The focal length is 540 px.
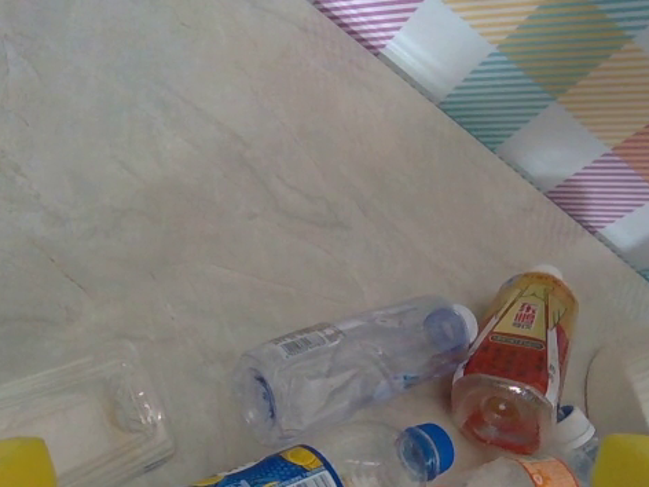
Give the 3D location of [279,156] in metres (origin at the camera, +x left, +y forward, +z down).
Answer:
(0.035, 0.420, -0.067)

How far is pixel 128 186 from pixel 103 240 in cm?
4.2

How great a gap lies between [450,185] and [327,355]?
11.59 inches

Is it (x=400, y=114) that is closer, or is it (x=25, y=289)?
(x=25, y=289)

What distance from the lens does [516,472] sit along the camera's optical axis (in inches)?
12.57

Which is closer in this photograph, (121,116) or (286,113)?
(121,116)

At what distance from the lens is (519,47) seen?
548 mm

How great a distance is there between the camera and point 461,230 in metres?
0.504

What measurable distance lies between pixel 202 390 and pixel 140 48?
0.252 m

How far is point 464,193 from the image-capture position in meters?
0.538

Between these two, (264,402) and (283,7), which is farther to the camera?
(283,7)

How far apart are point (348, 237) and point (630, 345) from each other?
259 mm

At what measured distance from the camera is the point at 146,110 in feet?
1.210

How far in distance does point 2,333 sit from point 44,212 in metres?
0.073

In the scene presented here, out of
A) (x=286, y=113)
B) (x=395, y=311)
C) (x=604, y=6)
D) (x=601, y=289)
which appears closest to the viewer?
(x=395, y=311)

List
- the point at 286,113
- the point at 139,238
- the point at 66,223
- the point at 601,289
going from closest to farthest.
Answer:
the point at 66,223 → the point at 139,238 → the point at 286,113 → the point at 601,289

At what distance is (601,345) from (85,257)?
0.486m

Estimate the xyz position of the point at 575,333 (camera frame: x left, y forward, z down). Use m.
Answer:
(-0.246, 0.528, 0.088)

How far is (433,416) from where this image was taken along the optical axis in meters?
0.376

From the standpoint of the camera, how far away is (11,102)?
31.6cm

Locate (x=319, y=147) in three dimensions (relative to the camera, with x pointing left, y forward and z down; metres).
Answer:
(0.004, 0.451, -0.079)

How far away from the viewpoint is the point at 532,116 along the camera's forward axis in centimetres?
59.4

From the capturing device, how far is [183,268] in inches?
12.81
